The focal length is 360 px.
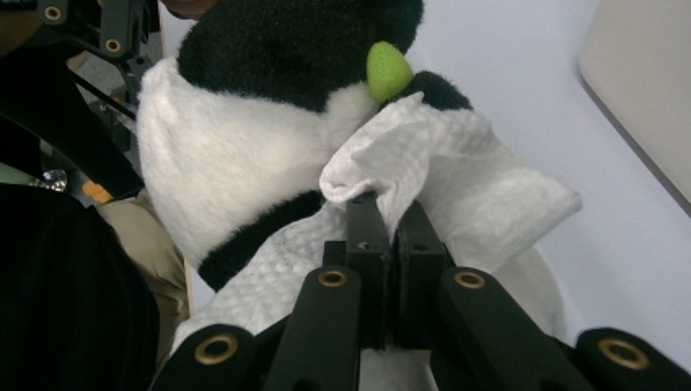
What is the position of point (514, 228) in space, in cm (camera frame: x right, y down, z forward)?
(5.0, 1.0, 10.5)

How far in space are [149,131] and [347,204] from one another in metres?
0.095

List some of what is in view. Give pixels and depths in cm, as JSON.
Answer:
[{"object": "white textured wipe", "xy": [455, 188], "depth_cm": 11.3}, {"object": "panda", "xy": [237, 171], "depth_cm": 13.8}, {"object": "green tuft", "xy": [388, 70], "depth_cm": 11.9}]

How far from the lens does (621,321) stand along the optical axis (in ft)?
0.619

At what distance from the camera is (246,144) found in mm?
136

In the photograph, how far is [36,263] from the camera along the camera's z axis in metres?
0.299

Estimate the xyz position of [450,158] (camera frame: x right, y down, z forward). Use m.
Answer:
(0.032, -0.011, 0.107)

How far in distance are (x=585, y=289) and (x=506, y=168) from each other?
0.432 feet

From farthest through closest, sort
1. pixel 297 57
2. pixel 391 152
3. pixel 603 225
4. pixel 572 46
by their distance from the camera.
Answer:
1. pixel 572 46
2. pixel 603 225
3. pixel 297 57
4. pixel 391 152

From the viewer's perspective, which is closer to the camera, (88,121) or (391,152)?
(391,152)

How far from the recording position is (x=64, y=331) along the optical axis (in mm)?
286

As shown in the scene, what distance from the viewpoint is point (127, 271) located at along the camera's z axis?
1.152ft

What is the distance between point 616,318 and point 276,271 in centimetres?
19.2

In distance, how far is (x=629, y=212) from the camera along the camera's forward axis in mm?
212

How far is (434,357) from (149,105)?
0.140 metres

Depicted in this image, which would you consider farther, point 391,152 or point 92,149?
point 92,149

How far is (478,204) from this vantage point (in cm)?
11.2

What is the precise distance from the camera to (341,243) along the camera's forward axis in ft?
0.304
